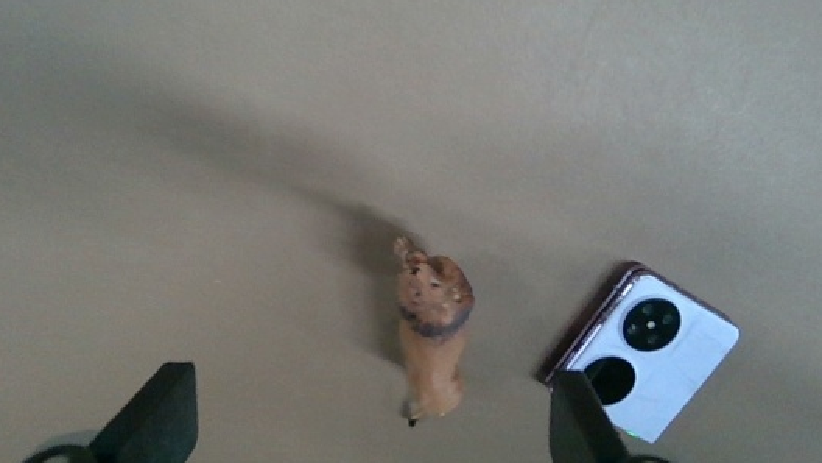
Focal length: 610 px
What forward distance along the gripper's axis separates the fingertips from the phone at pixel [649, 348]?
15.3 centimeters.
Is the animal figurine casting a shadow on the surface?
Yes, it is
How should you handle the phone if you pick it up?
Gently, by its edges
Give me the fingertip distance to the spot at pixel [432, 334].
9.4 centimeters.
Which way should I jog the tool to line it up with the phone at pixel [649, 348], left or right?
Right.
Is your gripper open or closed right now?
It is open, with its two fingers spread wide apart.
